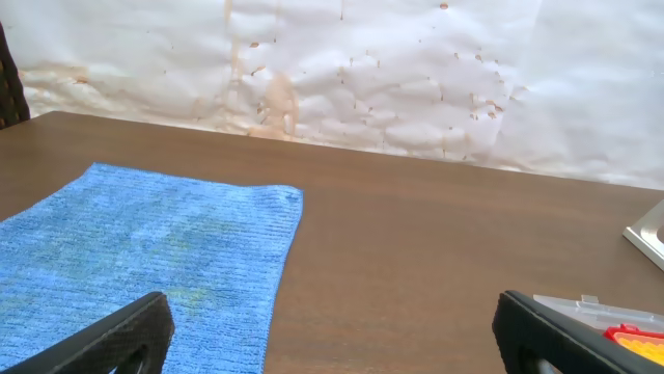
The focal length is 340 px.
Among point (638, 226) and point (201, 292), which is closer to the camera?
point (201, 292)

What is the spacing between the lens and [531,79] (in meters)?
0.546

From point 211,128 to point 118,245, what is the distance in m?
0.325

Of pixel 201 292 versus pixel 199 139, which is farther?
pixel 199 139

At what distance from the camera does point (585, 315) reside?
1.059ft

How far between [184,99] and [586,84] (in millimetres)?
681

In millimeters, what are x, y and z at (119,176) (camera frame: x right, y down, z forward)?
(-274, -16, 448)

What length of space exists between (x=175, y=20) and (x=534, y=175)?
0.672 metres

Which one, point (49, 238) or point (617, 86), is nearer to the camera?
point (49, 238)

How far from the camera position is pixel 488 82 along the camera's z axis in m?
0.552

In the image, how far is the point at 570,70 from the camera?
0.537m

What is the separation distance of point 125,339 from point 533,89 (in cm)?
64.7

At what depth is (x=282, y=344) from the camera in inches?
10.62

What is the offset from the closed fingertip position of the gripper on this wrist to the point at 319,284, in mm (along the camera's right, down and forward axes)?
(-6, 58, 233)

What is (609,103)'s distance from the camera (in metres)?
0.556

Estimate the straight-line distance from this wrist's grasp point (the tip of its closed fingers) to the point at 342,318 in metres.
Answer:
0.218

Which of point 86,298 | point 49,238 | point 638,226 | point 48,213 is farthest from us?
point 638,226

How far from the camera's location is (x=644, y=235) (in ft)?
1.447

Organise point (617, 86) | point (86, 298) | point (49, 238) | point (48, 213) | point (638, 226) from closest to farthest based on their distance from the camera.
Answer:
point (86, 298) → point (49, 238) → point (48, 213) → point (638, 226) → point (617, 86)

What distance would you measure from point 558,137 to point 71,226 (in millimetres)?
732

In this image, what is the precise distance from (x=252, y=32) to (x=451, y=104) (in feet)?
1.152

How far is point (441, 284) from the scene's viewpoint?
34.8 centimetres

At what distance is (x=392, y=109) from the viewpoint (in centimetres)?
58.2

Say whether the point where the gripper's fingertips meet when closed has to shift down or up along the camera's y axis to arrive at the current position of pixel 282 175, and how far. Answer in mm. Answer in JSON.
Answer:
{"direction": "up", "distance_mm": 55}

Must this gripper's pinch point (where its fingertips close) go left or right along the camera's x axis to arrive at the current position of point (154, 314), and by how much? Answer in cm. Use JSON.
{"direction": "left", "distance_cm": 4.7}

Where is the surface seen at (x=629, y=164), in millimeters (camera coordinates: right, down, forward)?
(550, -42, 601)

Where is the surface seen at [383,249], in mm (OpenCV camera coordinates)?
(67, 70, 384)
